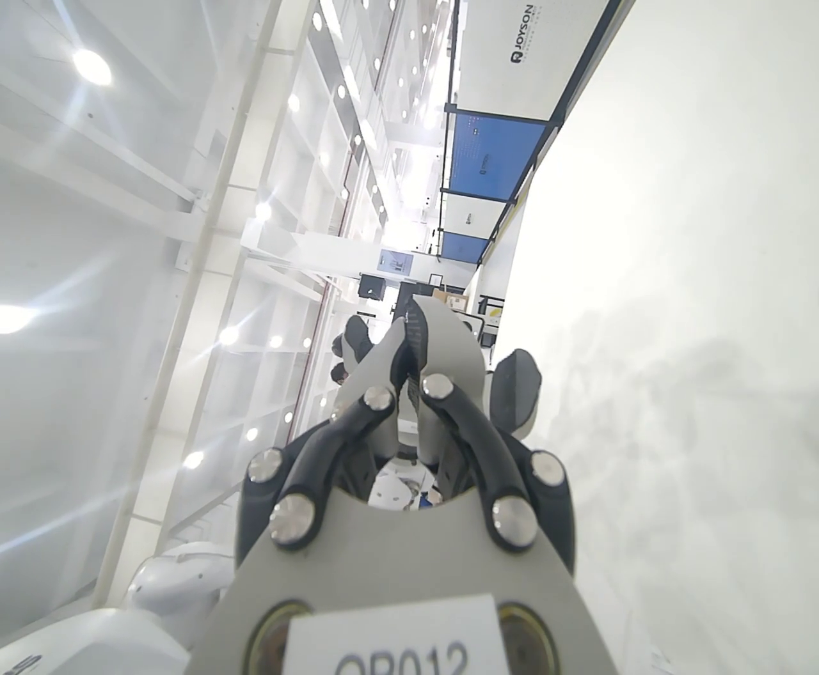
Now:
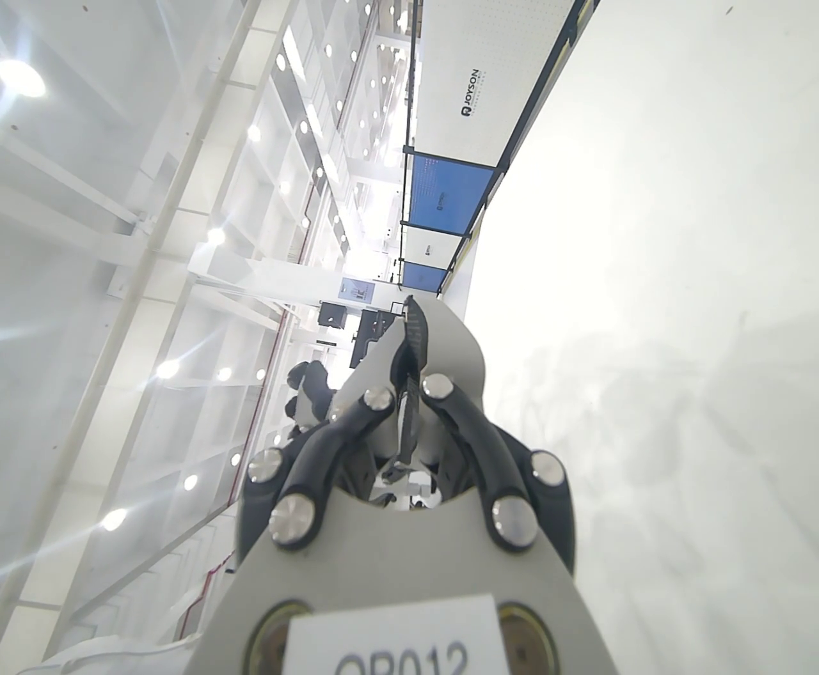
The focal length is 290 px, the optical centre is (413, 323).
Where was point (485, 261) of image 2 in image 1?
[532, 227]
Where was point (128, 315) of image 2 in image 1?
[194, 287]
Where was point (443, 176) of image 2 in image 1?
[487, 136]
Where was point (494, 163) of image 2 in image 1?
[546, 117]
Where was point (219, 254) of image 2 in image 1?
[267, 229]
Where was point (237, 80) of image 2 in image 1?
[276, 46]
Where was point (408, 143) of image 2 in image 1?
[450, 100]
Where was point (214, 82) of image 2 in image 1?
[254, 51]
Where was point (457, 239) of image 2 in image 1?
[500, 205]
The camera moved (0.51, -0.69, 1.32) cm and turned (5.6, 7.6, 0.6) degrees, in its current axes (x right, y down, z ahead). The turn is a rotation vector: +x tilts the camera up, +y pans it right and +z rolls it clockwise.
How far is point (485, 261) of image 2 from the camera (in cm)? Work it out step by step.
In image 1: (532, 227)
Lens distortion: small
Corrected for the turn = (532, 227) rotated by (-5.6, -7.6, -0.6) degrees = (486, 260)
Shift in x = 486 − 485 = 1 px, too small to triangulate
Estimated depth ≈ 59.1 cm
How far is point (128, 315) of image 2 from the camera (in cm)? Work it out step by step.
In image 1: (194, 287)
Lens distortion: too large to triangulate
Estimated depth ≈ 462.8 cm
